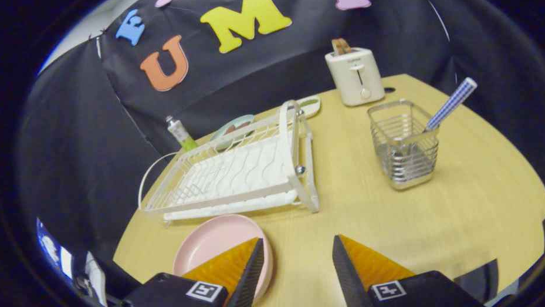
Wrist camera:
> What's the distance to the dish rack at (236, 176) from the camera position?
Approx. 43.2 cm
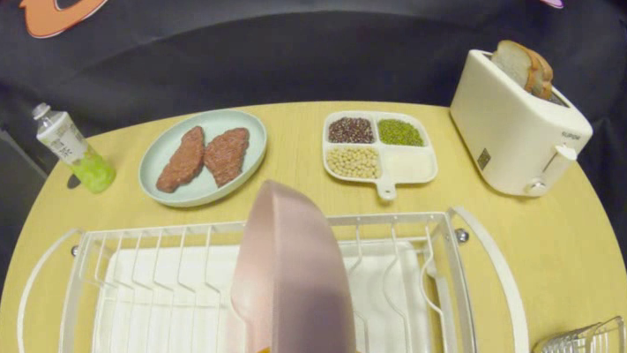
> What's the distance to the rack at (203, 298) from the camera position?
Approx. 27.0 cm
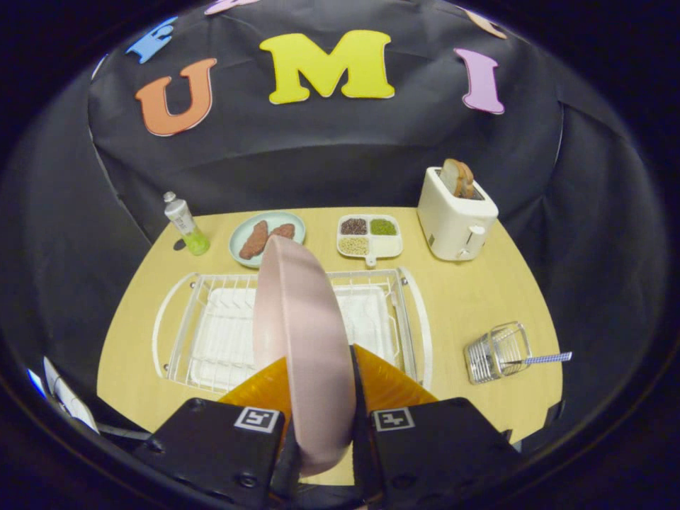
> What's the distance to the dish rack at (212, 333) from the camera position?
Approx. 38.0 cm
